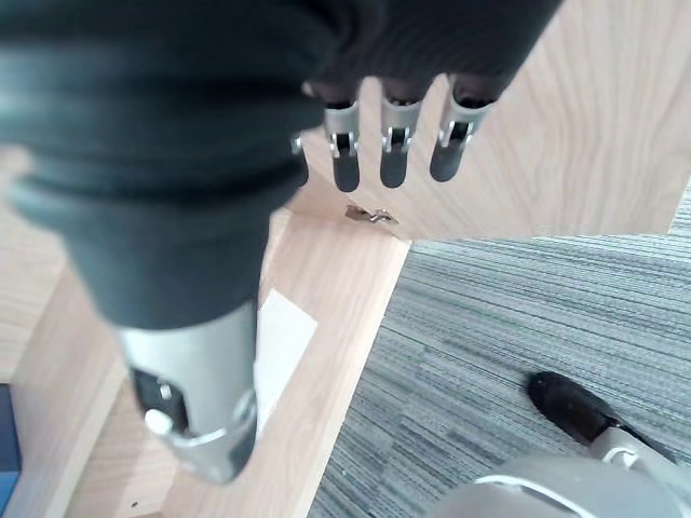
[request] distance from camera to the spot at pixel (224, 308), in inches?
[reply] approximately 2.8 inches
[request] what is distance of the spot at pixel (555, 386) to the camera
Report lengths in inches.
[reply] approximately 19.5 inches
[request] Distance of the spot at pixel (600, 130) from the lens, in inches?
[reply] approximately 12.2 inches
